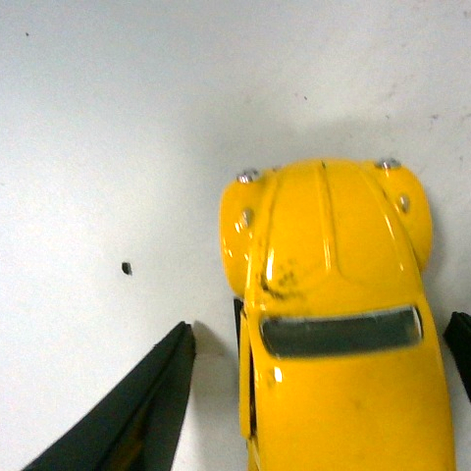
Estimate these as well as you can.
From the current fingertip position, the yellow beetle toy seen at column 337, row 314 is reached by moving 5 millimeters to the right, 18 millimeters up and 15 millimeters back.
